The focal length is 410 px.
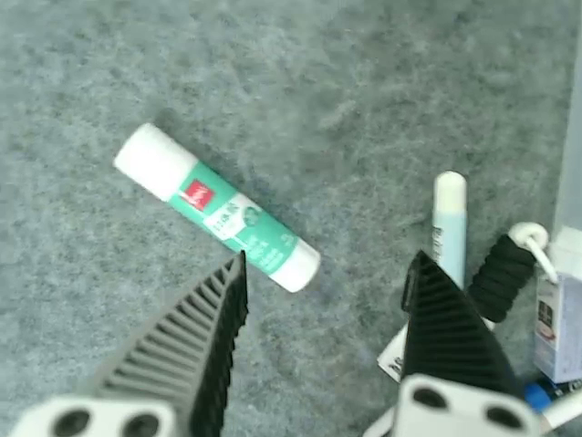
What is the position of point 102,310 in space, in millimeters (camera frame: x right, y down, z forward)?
(-78, 38, 171)

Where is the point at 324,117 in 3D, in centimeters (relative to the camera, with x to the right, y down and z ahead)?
(1.3, -3.8, 15.6)

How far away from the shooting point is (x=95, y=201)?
15.8 cm

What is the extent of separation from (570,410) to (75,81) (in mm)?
256

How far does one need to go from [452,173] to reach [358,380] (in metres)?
0.103

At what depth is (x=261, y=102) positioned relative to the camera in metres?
0.153

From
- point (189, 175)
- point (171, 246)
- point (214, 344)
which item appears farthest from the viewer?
point (171, 246)

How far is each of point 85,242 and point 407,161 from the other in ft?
0.430

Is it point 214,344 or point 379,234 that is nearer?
point 214,344

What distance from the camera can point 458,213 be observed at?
0.161m

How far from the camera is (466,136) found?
162mm

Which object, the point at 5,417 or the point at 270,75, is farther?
the point at 5,417

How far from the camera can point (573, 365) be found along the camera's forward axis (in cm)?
18.1

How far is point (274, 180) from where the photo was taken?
0.529 ft

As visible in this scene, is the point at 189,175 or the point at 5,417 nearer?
the point at 189,175

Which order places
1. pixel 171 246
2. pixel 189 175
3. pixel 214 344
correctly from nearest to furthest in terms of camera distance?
pixel 214 344 < pixel 189 175 < pixel 171 246

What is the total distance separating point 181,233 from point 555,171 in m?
0.154

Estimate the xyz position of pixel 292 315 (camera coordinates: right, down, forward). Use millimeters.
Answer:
(1, 42, 180)

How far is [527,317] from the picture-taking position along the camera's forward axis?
0.191 m

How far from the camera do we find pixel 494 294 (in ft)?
0.546

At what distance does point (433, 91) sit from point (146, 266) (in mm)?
132

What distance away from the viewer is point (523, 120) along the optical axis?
0.162 meters

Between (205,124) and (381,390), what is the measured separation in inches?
5.69
